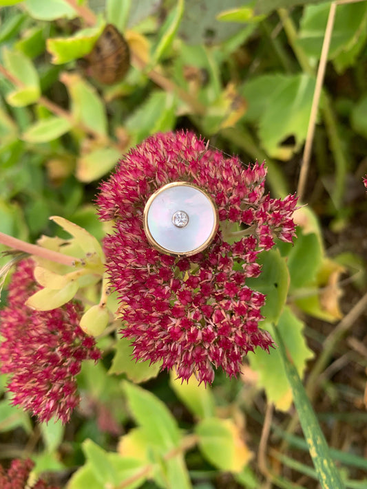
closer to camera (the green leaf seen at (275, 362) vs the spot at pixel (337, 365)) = green leaf seen at (275, 362)
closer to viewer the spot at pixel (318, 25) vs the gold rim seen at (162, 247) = gold rim seen at (162, 247)
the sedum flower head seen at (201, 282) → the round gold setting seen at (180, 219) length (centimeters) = 1.7
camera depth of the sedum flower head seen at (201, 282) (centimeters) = 19.6
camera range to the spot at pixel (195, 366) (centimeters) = 19.6
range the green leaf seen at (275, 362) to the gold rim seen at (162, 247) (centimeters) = 8.3
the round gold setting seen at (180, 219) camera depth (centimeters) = 19.3
